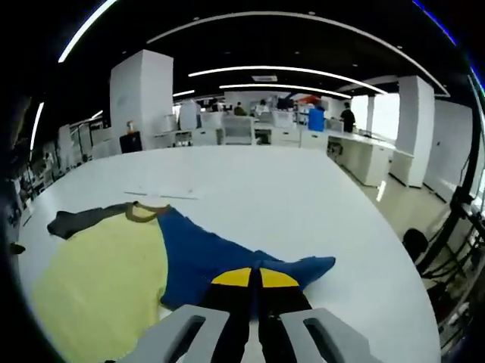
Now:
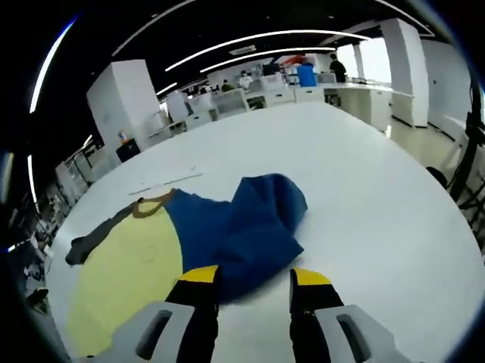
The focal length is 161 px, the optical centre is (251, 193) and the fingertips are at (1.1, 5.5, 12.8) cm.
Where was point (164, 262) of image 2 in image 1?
[149, 269]
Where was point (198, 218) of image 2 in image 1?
[188, 241]
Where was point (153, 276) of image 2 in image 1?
[137, 279]
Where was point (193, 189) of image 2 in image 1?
[187, 212]
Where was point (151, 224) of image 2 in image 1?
[142, 230]
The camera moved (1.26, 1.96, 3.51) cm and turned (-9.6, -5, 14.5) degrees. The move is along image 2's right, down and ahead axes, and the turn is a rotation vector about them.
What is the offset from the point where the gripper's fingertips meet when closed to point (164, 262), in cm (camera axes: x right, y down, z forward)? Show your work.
Match in image 1: (149, 269)
Lens distortion: too large to triangulate
Depth ≈ 17.4 cm
Right of the camera ≈ -11.4 cm
Down from the camera ≈ 9.0 cm
From the fingertips = (right, down, depth) - fingertips = (-11.4, 9.0, 17.4) - (1.1, 5.5, 12.8) = (-12.5, 3.5, 4.6) cm
Between the fingers? no
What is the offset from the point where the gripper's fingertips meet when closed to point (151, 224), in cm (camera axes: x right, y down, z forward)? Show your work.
Match in image 1: (142, 230)
Lens distortion: too large to triangulate
Depth ≈ 24.1 cm
Right of the camera ≈ -17.6 cm
Down from the camera ≈ 5.4 cm
From the fingertips = (right, down, depth) - fingertips = (-17.6, 5.4, 24.1) - (1.1, 5.5, 12.8) = (-18.7, -0.1, 11.3) cm
Between the fingers? no
